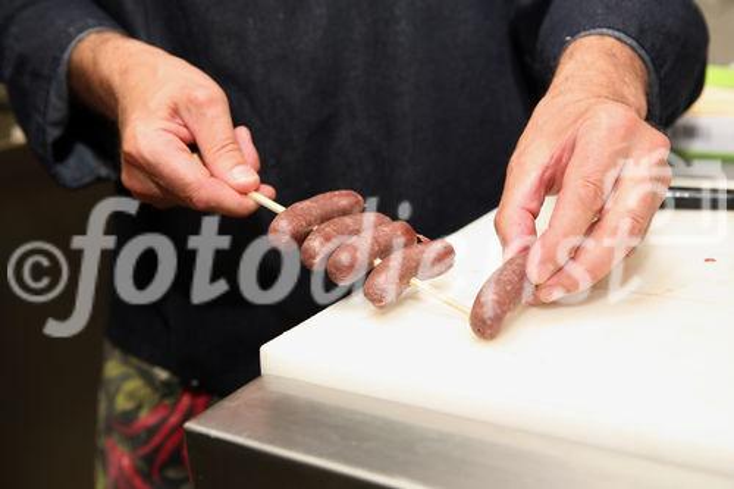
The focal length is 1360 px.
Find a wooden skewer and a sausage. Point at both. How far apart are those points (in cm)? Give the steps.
Wooden skewer: at (414, 282), depth ≈ 81.8 cm
Sausage: at (311, 216), depth ≈ 82.2 cm
Gap in the image plane ≈ 7.4 cm
Depth gap = 82.2 − 81.8 = 0.4 cm
Distance = √(gap in the image plane² + depth gap²) = √(7.4² + 0.4²) = 7.4 cm
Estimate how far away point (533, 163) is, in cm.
84.1
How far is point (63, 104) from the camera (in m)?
1.017
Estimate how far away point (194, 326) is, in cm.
105.4
